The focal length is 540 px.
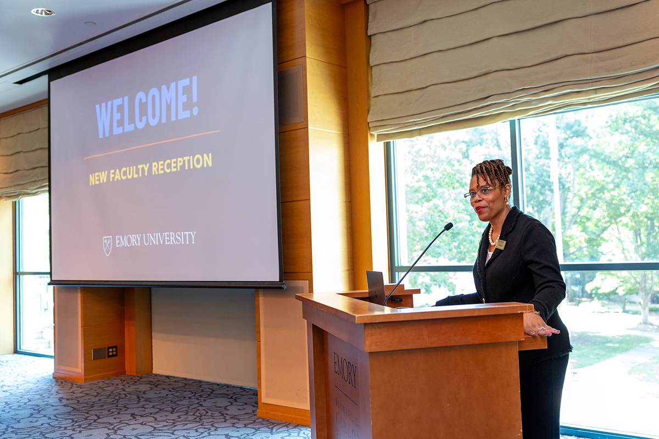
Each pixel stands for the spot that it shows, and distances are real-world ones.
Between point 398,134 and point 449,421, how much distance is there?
2847mm

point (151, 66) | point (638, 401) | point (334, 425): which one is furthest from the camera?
point (151, 66)

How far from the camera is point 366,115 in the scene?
13.7 ft

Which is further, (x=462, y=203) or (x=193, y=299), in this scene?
(x=193, y=299)

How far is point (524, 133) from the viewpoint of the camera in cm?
369

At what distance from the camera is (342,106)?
13.9 ft

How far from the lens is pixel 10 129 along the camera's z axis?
23.2ft

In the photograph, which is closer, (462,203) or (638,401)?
(638,401)

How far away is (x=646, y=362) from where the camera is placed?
323cm

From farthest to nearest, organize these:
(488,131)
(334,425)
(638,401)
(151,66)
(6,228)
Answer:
(6,228)
(151,66)
(488,131)
(638,401)
(334,425)

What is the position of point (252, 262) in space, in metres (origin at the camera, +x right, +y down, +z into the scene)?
(-0.57, 0.32, 3.98)

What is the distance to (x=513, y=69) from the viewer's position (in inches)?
135

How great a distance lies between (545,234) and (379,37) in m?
2.67

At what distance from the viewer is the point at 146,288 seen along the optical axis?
5754mm

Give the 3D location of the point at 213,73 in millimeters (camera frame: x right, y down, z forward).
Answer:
(-919, -1159, 4258)

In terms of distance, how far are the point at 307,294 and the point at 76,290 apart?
4.05 m

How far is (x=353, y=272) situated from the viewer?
4230mm

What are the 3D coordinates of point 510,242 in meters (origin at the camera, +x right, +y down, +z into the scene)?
(0.69, 0.09, 2.04)

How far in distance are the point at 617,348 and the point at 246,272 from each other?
8.32ft

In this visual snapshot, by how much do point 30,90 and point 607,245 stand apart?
20.7ft

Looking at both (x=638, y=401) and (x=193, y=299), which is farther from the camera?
(x=193, y=299)

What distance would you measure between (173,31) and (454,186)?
2.73 meters

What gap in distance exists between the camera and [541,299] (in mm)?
1786
